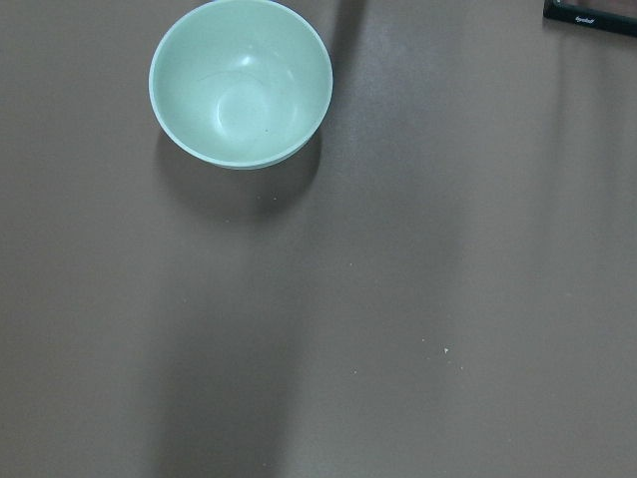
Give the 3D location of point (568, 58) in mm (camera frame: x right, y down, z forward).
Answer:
(222, -161, 409)

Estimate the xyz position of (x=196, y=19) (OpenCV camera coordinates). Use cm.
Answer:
(-9.3, -16.7, 35.1)

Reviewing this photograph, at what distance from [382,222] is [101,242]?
228mm

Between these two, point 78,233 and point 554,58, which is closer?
point 78,233

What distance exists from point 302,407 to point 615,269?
0.905 feet

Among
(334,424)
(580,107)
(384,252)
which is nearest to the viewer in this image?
(334,424)

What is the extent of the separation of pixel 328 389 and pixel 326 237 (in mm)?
119

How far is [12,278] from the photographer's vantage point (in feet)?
1.196

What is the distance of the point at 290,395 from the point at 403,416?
0.289 ft

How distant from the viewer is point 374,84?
0.401 m

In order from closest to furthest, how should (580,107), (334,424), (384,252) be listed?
(334,424)
(384,252)
(580,107)

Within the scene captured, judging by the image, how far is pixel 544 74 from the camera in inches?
15.97

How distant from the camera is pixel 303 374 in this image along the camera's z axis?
356mm

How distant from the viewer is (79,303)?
0.362m

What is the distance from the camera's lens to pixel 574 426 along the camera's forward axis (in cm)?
35.3

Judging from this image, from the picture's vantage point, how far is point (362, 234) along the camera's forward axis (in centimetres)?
37.7

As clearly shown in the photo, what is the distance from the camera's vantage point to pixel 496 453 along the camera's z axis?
34.8 cm

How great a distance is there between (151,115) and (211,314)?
0.177m

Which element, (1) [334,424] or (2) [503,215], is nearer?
(1) [334,424]

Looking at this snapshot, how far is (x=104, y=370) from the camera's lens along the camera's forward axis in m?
0.353

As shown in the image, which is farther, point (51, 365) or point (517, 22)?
point (517, 22)

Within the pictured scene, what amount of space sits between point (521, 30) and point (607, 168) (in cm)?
14.4

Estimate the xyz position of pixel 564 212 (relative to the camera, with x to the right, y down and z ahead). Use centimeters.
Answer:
(20.5, -2.2, 38.3)
